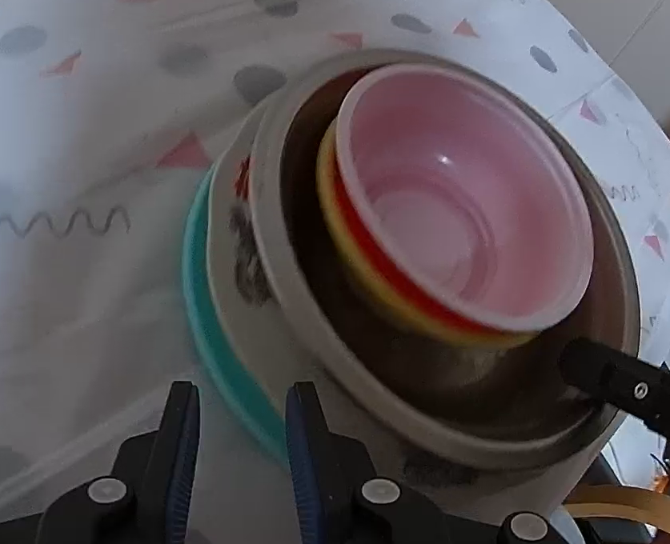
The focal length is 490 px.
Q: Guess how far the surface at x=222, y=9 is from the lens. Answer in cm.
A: 27.2 cm
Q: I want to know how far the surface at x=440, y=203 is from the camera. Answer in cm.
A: 21.8 cm
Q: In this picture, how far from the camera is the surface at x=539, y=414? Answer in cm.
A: 16.9 cm
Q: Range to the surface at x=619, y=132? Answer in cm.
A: 38.1 cm
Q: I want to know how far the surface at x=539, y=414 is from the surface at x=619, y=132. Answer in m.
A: 0.332 m
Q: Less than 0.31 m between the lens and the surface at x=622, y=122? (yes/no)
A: No
